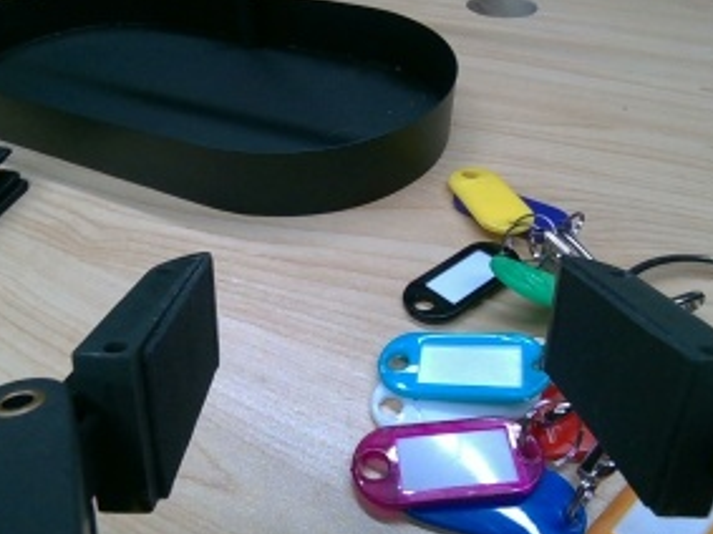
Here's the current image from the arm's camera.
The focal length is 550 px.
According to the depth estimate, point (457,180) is 23 cm from the camera.
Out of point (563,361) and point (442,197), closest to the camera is point (563,361).
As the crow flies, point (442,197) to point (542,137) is 7 cm.
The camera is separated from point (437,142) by 24 cm.
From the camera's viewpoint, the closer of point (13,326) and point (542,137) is point (13,326).
